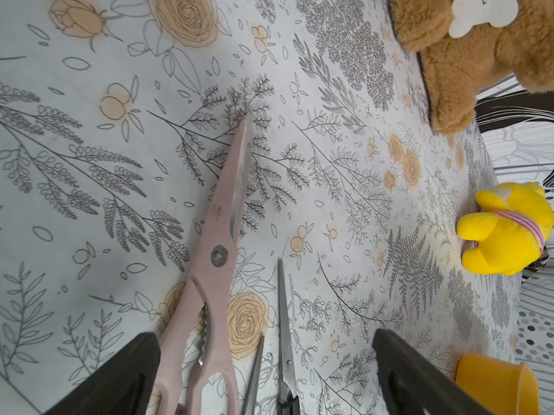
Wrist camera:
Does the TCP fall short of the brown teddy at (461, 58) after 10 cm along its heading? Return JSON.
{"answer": true}

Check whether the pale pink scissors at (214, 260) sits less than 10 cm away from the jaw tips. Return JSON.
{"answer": true}

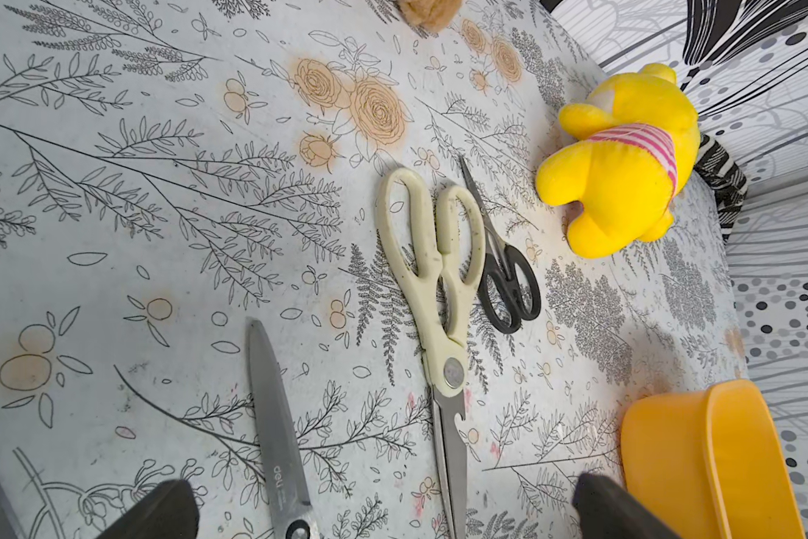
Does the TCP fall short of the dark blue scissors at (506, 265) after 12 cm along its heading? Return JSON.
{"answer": true}

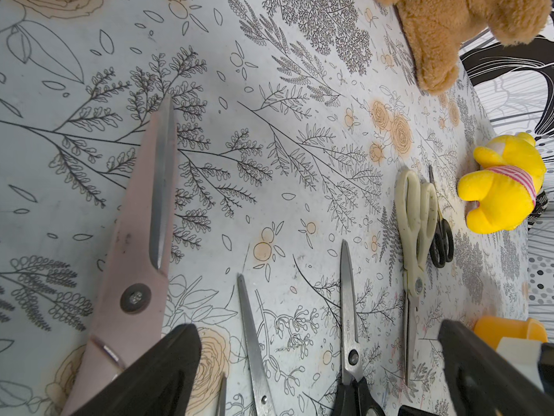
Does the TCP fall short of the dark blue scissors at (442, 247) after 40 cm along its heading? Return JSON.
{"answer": false}

